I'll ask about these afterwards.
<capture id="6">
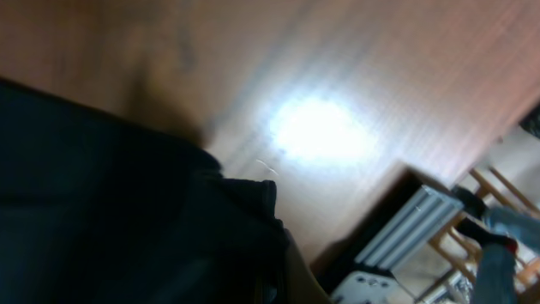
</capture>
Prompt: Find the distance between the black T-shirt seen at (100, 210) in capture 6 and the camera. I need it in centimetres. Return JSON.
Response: {"estimate_cm": 19.5}

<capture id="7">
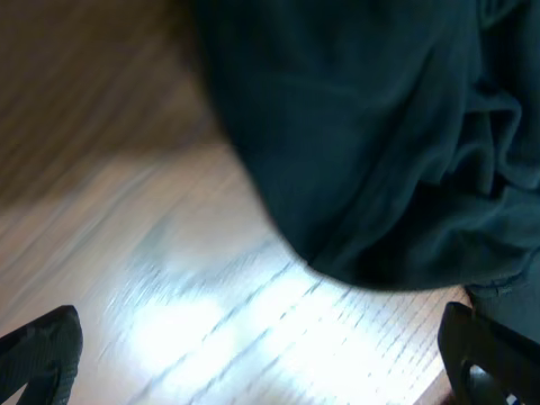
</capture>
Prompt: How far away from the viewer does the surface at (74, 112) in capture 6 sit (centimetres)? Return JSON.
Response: {"estimate_cm": 16.3}

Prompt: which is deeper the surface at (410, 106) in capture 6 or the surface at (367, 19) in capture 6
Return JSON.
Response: {"estimate": "surface at (410, 106) in capture 6"}

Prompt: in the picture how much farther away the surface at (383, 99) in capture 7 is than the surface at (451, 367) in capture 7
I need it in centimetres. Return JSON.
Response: {"estimate_cm": 7.4}

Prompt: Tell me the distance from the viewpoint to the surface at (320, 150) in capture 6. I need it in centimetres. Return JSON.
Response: {"estimate_cm": 21.7}

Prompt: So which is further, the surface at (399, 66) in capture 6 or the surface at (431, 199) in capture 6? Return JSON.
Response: {"estimate": "surface at (431, 199) in capture 6"}

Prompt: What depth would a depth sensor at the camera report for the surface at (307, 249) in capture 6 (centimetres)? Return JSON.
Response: {"estimate_cm": 27.7}

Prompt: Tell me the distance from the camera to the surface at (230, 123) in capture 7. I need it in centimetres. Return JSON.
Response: {"estimate_cm": 15.3}

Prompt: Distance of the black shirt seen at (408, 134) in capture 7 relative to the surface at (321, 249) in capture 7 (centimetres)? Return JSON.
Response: {"estimate_cm": 6.8}

